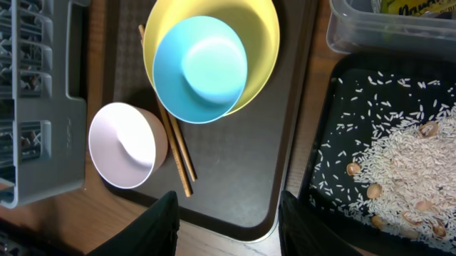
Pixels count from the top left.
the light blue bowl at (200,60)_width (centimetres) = 11
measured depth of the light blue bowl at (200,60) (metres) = 0.31
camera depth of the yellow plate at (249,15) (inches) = 11
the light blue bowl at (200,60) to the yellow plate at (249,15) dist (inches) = 3
